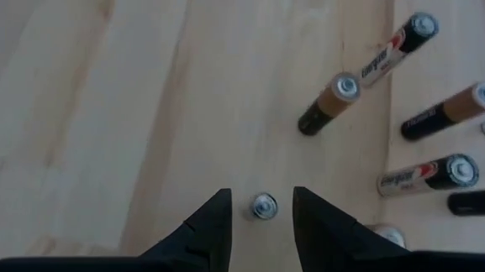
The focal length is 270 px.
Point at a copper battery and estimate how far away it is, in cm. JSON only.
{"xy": [474, 101], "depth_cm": 11.9}
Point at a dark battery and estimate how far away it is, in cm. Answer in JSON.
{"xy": [476, 202], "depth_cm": 14.0}
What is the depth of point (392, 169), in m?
0.16
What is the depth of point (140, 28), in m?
0.17
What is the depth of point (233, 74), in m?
0.17
